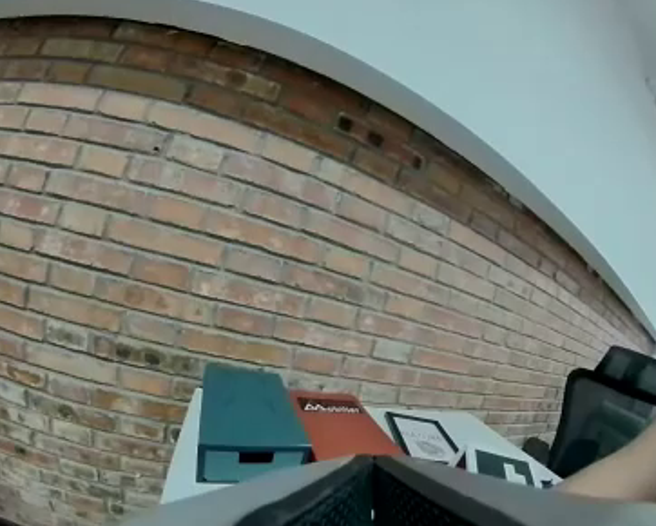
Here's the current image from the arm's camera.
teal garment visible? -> no
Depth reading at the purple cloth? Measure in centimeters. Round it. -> I don't see the purple cloth anywhere in the frame.
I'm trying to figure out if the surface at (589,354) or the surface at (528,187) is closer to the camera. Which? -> the surface at (528,187)
